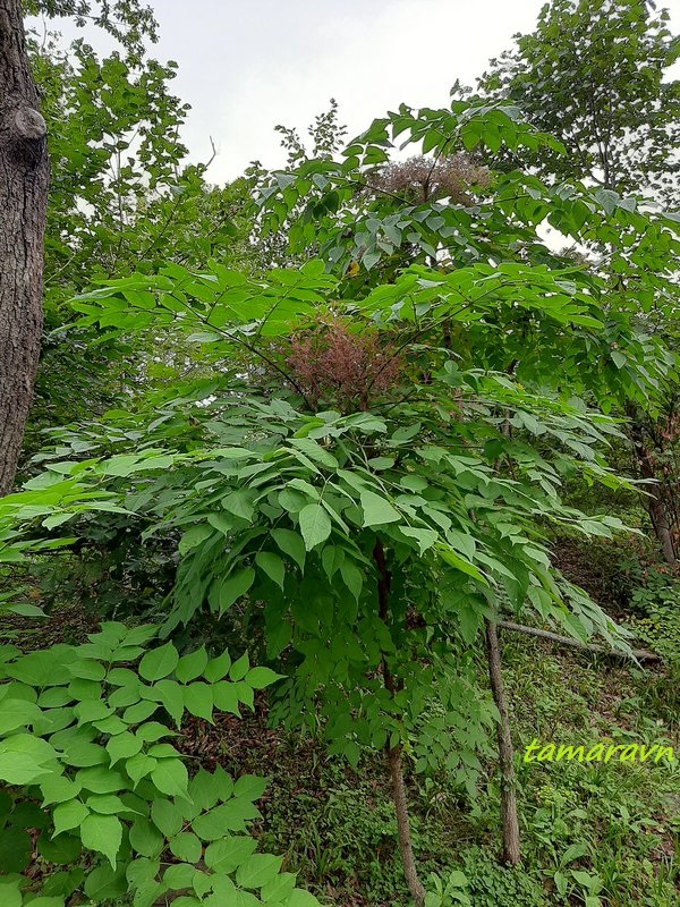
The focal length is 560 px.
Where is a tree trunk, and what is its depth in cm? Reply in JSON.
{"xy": [503, 752], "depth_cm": 180.7}
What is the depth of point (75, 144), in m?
2.298
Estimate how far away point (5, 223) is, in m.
1.445
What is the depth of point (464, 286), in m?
1.108
